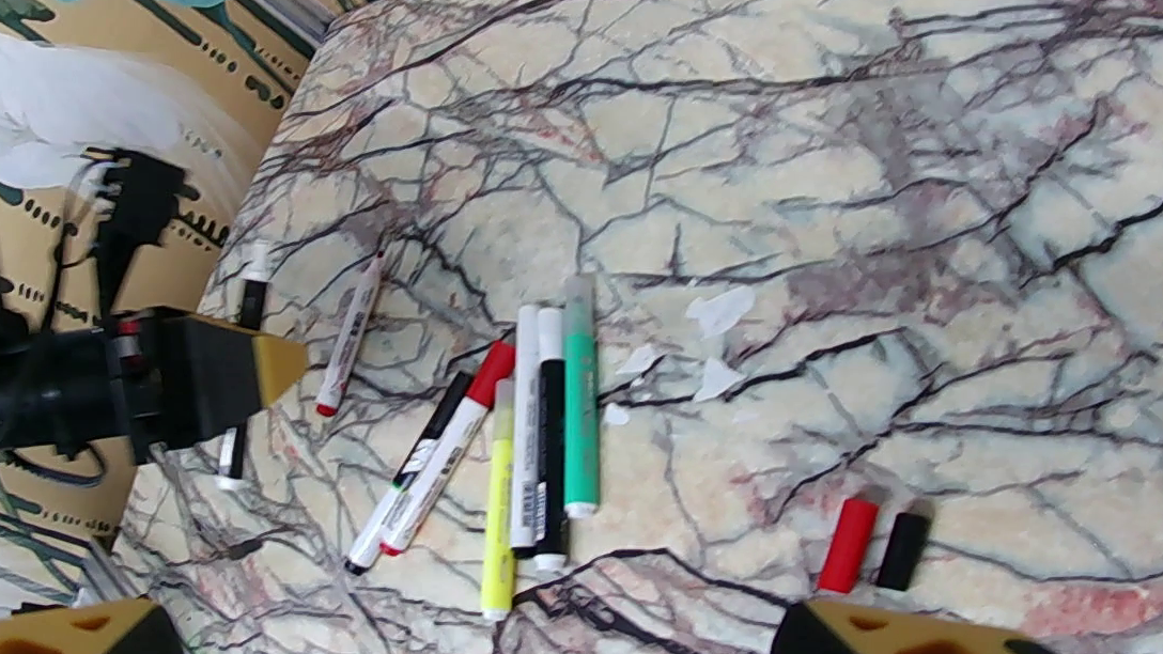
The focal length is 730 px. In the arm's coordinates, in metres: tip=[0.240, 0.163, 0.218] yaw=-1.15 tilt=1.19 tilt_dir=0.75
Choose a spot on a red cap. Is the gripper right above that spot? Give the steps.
Red cap: pixel (500, 356)
Where the gripper would land: (834, 610)
Offset right in the image ≈ -0.162 m
Offset up in the image ≈ 0.168 m
Image right, in the arm's axes = (cos(yaw), sin(yaw)) = (cos(-1.15), sin(-1.15)) = (0.408, -0.913)
Image up, in the arm's axes = (-sin(yaw), cos(yaw)) = (0.913, 0.408)
Move = offset right × image right + offset up × image up = -0.162 × (0.408, -0.913) + 0.168 × (0.913, 0.408) = (0.087, 0.216) m
New position = tip + move = (0.240, 0.163) + (0.087, 0.216) = (0.327, 0.379) m
Distance to move = √(0.087² + 0.216²) = 0.233 m
Lined up (within 0.02 m)? 0.233 ≥ 0.02, so no
